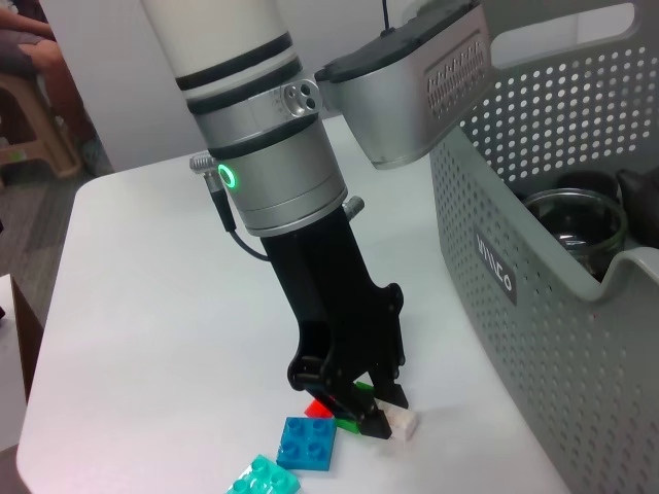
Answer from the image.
How far away does pixel column 251, row 346 sit from the point where this was shot? Answer: 46.2 cm
depth from camera for pixel column 135, row 276 Answer: 55.8 cm
So how far away from us is pixel column 469, row 169 in this picture? Answer: 31.4 cm
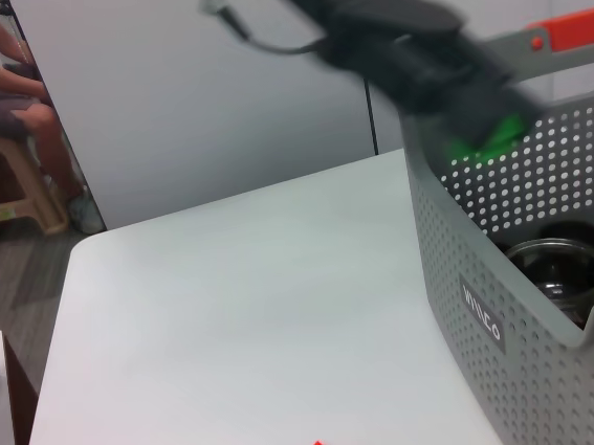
How far away does pixel column 544, row 89 sit from the point where this was shot? Answer: 79.3 cm
depth from camera for pixel column 222, row 132 Answer: 82.3 cm
So how far away from us is pixel column 227, row 147 in this picture? Answer: 83.3 cm
